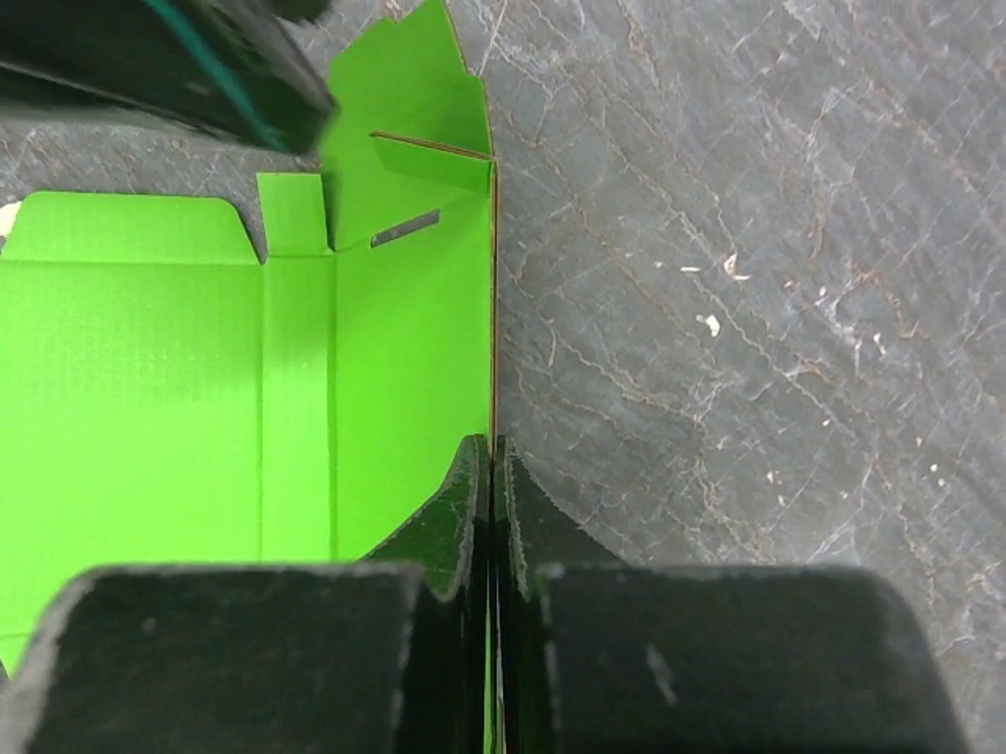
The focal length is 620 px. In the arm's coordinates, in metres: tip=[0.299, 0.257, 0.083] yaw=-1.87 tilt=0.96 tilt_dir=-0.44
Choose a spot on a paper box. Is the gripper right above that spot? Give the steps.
Paper box: pixel (142, 346)
Spot straight below the gripper: (453, 441)
Gap right in the image ≈ -0.101 m
Gap up in the image ≈ 0.032 m
Image right, in the arm's axes = (cos(yaw), sin(yaw)) = (cos(-1.87), sin(-1.87)) = (-0.295, -0.956)
Image up, in the arm's axes = (-sin(yaw), cos(yaw)) = (0.956, -0.295)
Move = gap right × image right + gap up × image up = -0.101 × (-0.295, -0.956) + 0.032 × (0.956, -0.295) = (0.060, 0.087) m
Goal = tip + move = (0.299, 0.257) + (0.060, 0.087) = (0.359, 0.344) m
Distance to move = √(0.060² + 0.087²) = 0.106 m
Lined up (within 0.02 m)? 0.106 ≥ 0.02, so no
